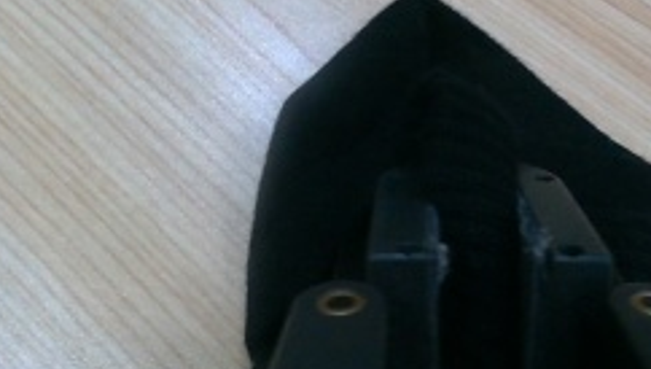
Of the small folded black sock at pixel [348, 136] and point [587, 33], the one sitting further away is point [587, 33].
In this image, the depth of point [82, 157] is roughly 120 millimeters.
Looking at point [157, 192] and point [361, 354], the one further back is point [157, 192].
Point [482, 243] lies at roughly 82 millimeters from the camera.
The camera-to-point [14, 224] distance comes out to 115 millimeters.
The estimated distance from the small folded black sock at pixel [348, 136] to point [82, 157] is 55 millimeters.
